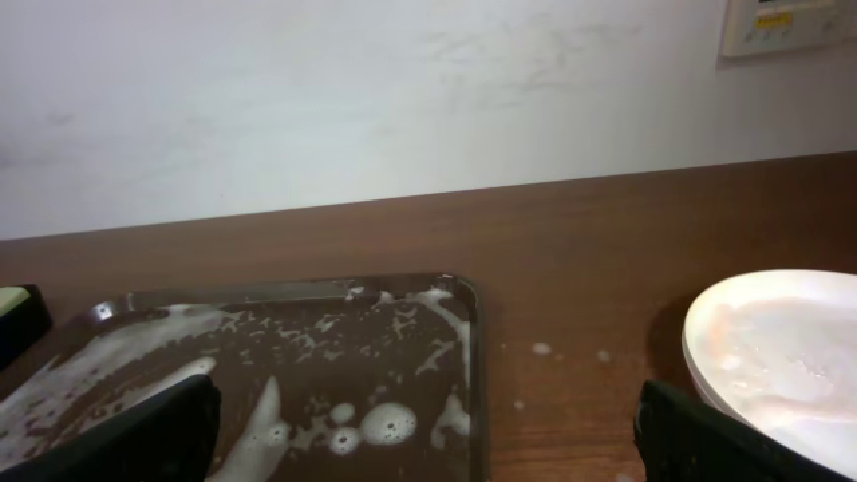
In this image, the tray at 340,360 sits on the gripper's left.
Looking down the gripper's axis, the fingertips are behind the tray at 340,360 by 205 mm.
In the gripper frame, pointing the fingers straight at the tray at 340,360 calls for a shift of 69 mm left and 162 mm down.
